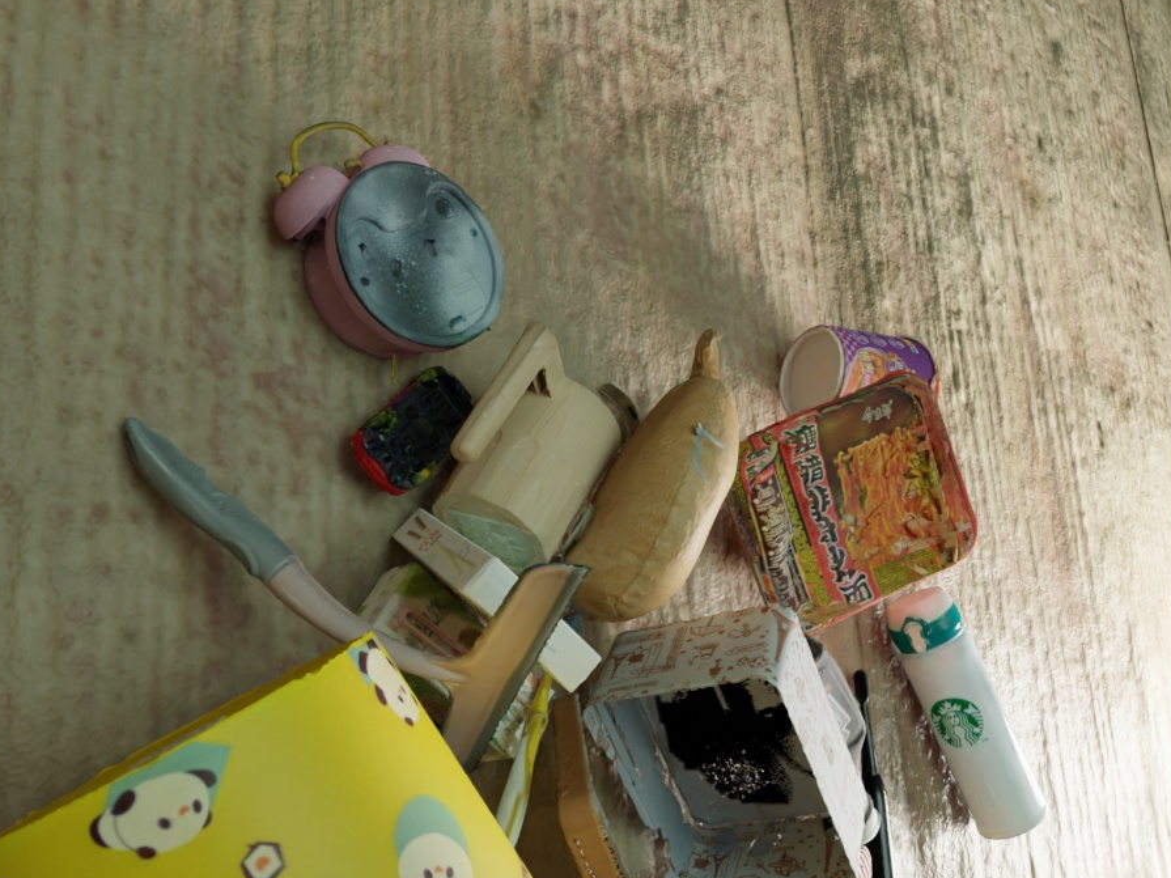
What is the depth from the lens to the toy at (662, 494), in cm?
78.6
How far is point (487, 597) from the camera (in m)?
0.660
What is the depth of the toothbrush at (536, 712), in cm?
68.5
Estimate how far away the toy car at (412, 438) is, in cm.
73.5
